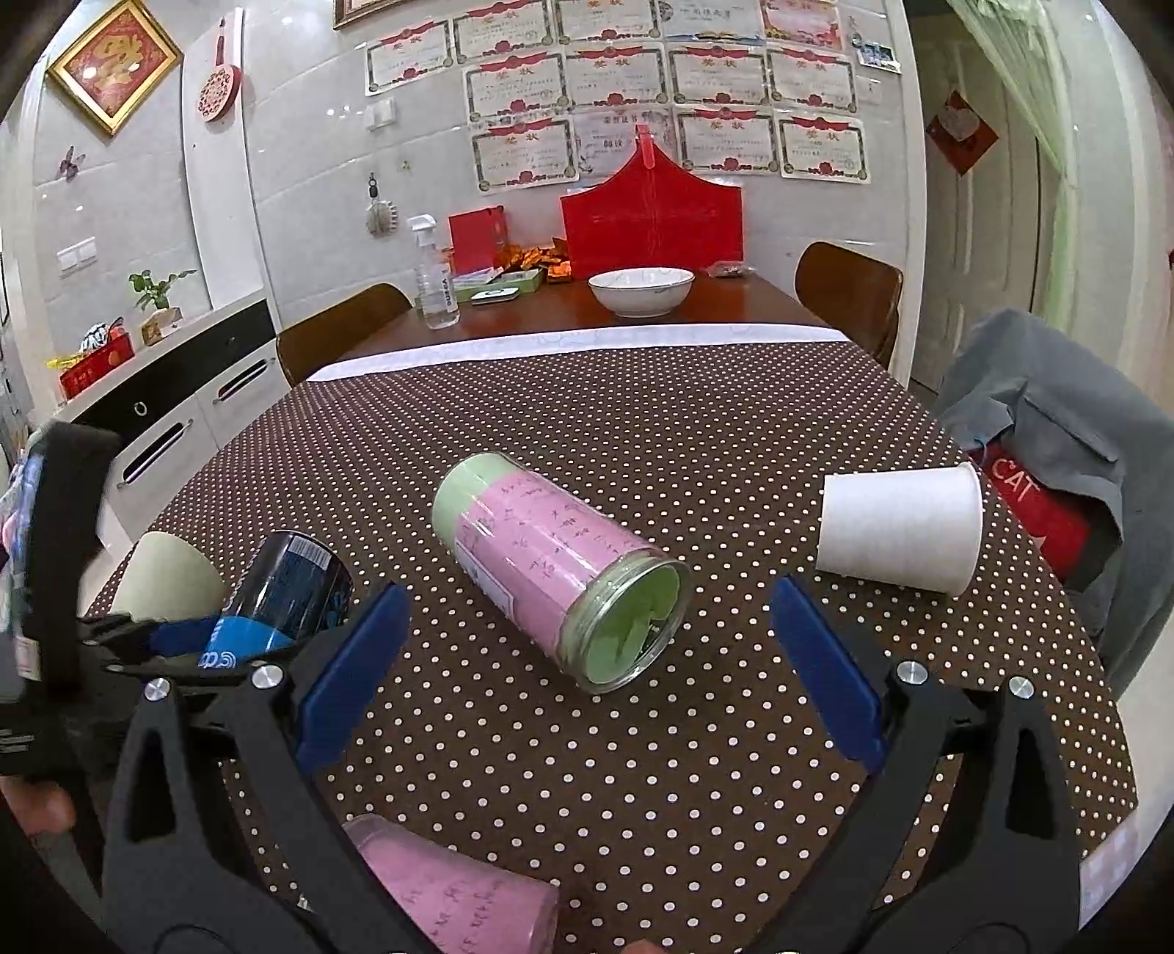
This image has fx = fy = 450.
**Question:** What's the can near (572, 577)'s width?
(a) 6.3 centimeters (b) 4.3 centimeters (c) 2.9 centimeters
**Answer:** a

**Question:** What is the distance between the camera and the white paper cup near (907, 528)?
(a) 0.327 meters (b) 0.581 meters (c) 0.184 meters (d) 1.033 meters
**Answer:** c

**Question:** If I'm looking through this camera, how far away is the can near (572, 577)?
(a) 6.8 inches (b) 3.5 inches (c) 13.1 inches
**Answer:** a

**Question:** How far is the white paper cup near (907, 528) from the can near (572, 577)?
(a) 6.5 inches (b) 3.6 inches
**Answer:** a

